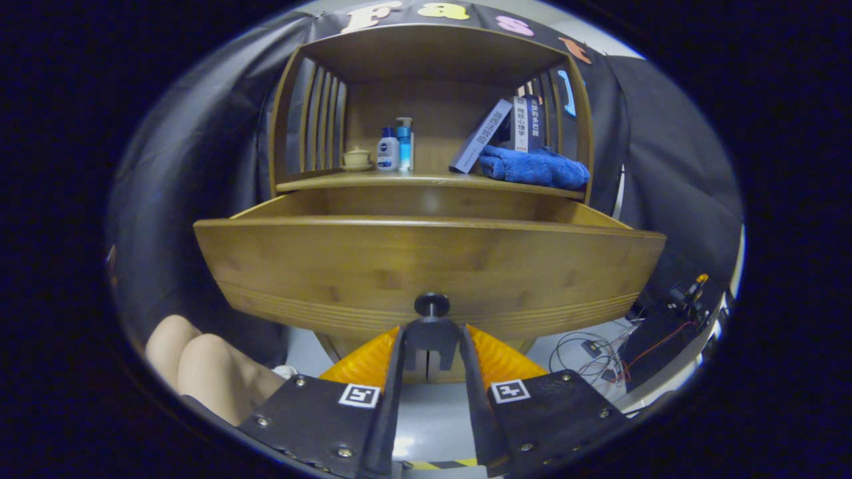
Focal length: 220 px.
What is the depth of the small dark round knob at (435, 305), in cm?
17.6
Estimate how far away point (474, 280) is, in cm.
16.6
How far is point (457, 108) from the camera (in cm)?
53.5
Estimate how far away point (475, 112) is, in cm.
54.0
